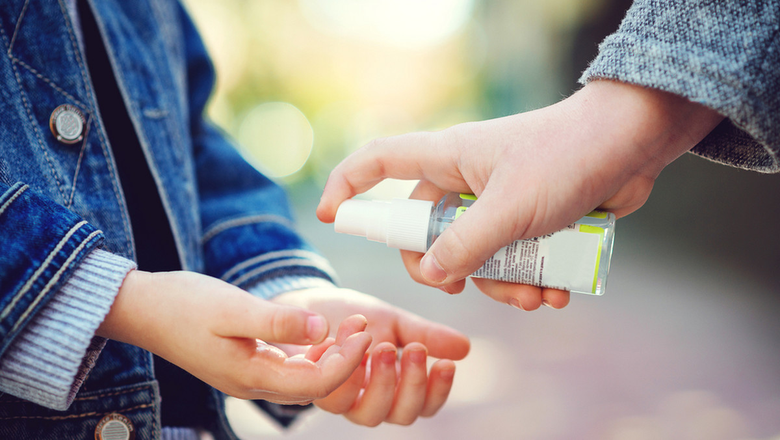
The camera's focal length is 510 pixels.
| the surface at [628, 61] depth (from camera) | 0.181 m |
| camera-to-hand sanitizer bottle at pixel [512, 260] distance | 0.214 m |
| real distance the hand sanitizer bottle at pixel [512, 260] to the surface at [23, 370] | 0.182 m |
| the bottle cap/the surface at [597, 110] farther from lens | the bottle cap |
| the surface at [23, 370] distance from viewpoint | 0.167 m |
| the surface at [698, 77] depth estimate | 0.171 m |
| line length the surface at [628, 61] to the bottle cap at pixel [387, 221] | 0.116 m |
